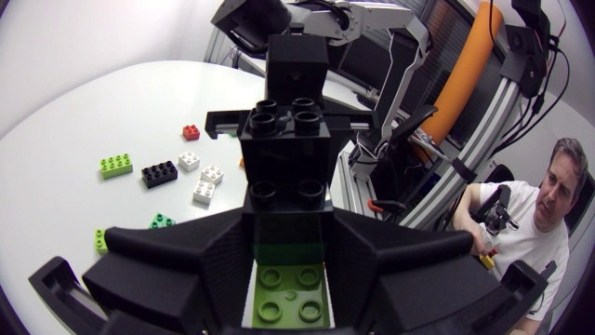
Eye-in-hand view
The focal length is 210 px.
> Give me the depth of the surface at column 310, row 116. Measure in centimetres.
8.9 cm
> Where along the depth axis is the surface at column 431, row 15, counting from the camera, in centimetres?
182.7 cm
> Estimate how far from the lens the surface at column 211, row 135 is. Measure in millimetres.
188 mm
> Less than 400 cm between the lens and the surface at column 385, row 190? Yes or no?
yes
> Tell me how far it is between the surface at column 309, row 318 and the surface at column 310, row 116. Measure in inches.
3.4 in
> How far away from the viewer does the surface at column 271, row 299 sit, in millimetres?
78 mm
